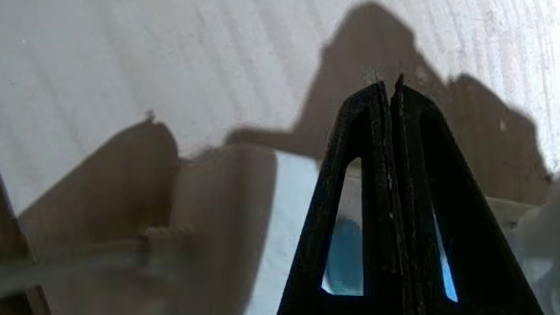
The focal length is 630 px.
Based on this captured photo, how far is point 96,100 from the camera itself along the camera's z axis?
184mm

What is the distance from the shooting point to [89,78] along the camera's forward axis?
18.4 cm

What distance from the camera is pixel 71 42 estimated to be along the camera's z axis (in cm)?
18.1

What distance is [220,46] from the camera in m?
0.20

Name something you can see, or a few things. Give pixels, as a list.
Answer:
- strip (241, 254)

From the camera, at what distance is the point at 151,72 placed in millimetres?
193

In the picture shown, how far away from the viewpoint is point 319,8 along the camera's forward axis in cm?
22.3

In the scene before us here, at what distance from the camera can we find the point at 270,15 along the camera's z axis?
0.701 feet
